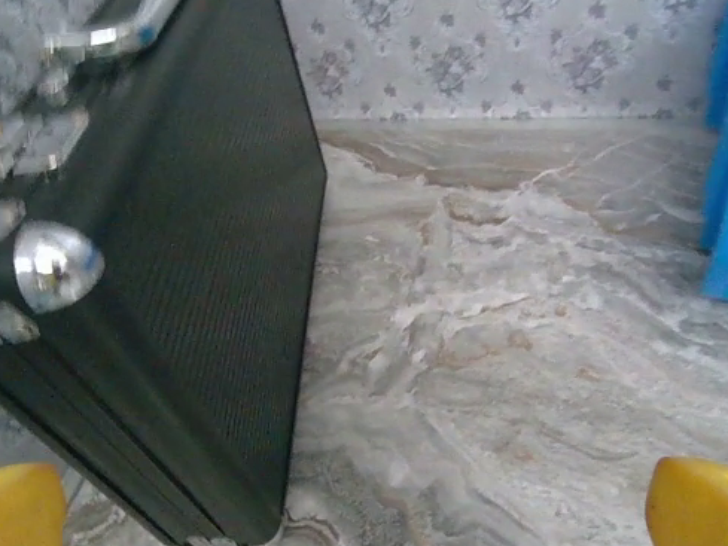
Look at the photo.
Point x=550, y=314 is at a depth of 366 millimetres.
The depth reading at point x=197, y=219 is 217 millimetres.
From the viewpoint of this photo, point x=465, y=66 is 517 millimetres away.
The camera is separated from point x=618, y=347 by 342 millimetres.
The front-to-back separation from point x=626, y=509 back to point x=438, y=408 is 53 millimetres.
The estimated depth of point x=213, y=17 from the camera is 253 millimetres.
